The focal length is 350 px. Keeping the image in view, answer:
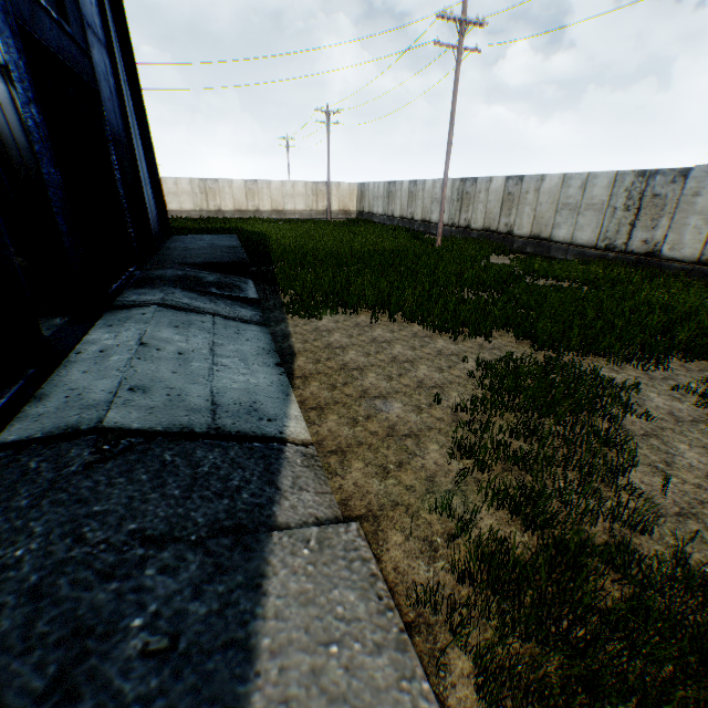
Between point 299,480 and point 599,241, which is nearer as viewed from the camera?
point 299,480

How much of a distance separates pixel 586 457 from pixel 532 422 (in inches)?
31.0

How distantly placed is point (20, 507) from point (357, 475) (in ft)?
9.37

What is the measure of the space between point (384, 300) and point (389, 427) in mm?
5164

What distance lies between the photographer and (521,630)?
2.49 meters

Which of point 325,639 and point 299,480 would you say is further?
point 299,480

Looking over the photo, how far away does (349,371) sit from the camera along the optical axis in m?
6.22

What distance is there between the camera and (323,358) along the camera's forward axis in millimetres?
6656

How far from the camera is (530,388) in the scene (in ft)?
17.3

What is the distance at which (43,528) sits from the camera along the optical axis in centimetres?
249

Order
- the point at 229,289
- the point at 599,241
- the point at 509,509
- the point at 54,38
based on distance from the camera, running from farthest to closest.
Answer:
the point at 599,241, the point at 229,289, the point at 54,38, the point at 509,509

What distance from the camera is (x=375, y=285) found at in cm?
1059

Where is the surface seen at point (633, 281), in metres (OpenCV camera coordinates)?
(9.51, -2.47, 12.05)

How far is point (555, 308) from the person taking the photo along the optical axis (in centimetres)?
908

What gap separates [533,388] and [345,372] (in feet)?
9.84

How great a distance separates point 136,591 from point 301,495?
155cm

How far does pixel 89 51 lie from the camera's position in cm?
855

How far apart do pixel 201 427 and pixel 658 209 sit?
1643 centimetres

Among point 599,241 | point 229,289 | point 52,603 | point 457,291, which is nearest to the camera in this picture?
point 52,603

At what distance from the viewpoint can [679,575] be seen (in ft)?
9.36

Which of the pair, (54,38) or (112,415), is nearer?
(112,415)

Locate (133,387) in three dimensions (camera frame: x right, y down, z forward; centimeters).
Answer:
(-270, 41, 433)

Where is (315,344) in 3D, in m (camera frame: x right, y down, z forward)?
(-0.78, -0.19, 7.27)
